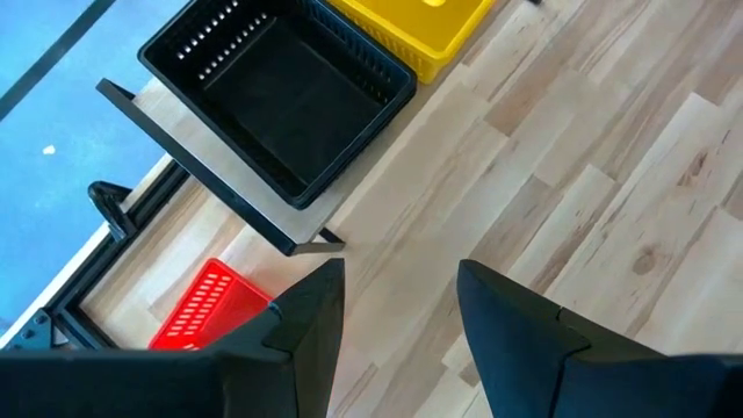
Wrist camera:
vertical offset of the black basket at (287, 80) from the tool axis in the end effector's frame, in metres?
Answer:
Up by 0.052 m.
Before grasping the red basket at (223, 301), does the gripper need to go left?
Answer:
Yes.
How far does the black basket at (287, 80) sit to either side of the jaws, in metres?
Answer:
Left by 0.078 m.
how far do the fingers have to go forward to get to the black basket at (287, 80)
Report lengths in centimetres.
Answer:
21.1 cm.
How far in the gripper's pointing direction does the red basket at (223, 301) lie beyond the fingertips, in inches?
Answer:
10.6 in.
